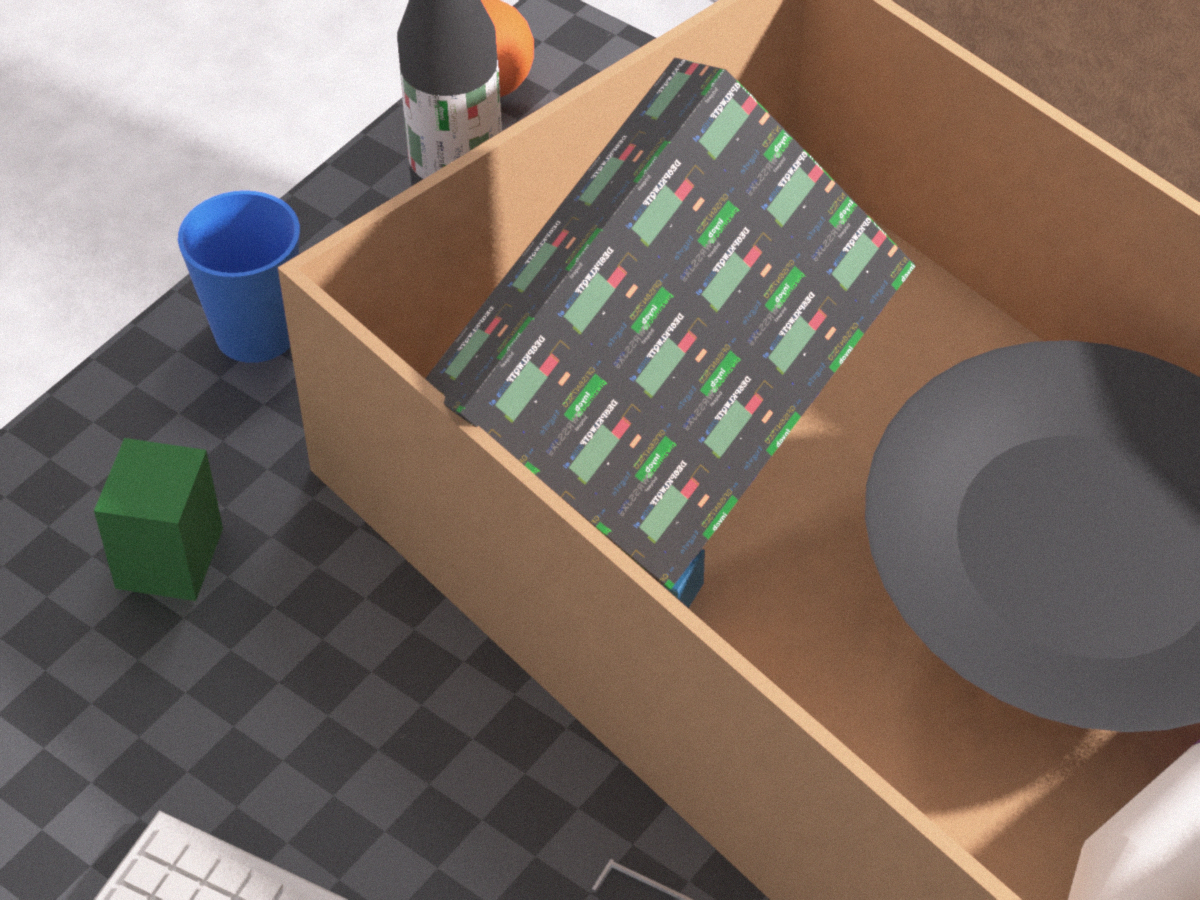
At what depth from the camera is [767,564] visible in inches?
53.93

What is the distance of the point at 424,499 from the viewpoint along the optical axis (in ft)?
4.29

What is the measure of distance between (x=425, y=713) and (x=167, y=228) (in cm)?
144.6

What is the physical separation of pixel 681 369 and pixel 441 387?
0.13 metres

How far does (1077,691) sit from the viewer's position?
1.23 m

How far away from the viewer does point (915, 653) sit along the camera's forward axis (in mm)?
1329

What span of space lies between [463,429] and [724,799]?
0.23 metres

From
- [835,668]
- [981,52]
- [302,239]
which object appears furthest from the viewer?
[981,52]

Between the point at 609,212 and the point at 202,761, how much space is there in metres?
0.37

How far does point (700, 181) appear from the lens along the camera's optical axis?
1243mm

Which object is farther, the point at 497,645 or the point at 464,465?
the point at 497,645

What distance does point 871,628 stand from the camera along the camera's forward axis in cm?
134.0

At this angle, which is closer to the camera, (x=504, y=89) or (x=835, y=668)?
(x=835, y=668)

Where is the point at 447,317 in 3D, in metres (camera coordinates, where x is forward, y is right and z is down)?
(1.414, -0.089, -0.077)

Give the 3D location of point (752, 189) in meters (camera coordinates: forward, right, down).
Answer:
(1.259, 0.079, -0.136)

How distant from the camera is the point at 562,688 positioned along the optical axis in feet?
4.27

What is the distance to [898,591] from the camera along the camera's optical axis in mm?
1247
